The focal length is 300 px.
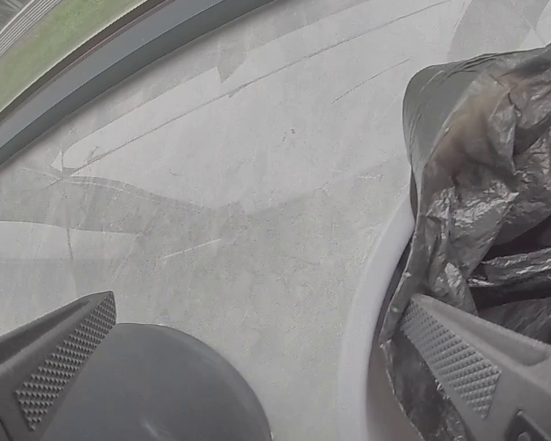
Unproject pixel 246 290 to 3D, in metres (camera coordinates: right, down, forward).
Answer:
(-0.034, 0.085, 0.365)

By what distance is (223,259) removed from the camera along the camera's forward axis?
374 millimetres

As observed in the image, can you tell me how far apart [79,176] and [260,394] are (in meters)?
0.429

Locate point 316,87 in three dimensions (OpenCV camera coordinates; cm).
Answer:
(5.4, -16.3, 34.9)

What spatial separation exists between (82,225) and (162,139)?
0.200 metres

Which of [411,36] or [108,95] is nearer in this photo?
[411,36]

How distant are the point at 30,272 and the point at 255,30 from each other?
0.580 metres

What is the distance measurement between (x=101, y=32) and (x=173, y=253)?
1.279 ft

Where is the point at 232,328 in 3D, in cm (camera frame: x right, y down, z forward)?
(-5.1, 13.4, 36.8)

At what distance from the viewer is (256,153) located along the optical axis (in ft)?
1.204

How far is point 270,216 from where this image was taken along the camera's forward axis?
1.182 ft

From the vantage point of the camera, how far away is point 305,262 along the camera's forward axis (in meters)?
0.348

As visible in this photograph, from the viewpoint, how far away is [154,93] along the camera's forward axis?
0.412 meters

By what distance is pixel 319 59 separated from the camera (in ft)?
1.144

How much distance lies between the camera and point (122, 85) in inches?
16.97

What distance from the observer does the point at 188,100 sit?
39.6 cm

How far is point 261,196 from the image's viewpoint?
364 millimetres

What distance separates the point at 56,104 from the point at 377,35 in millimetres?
539

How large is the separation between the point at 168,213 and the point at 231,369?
8.50 inches
